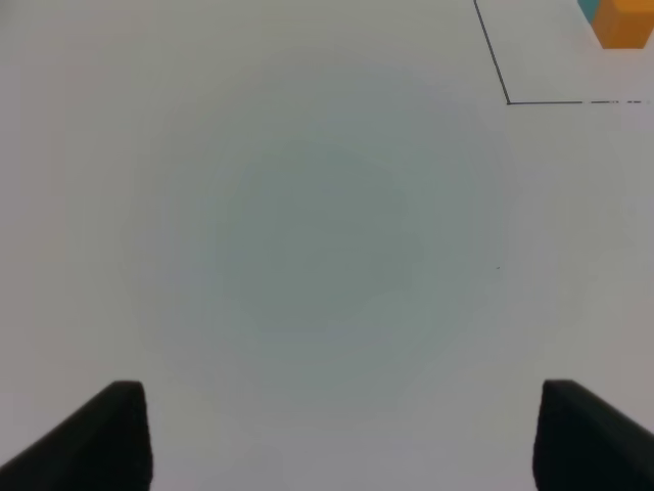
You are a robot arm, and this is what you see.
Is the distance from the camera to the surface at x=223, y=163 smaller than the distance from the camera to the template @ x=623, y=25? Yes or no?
yes

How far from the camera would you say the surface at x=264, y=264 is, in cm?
42.0 centimeters

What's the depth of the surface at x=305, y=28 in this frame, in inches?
23.4 inches

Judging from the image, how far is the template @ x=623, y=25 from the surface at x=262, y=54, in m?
0.336 meters

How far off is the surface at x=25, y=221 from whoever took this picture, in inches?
17.0 inches

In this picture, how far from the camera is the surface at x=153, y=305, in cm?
39.5 centimeters

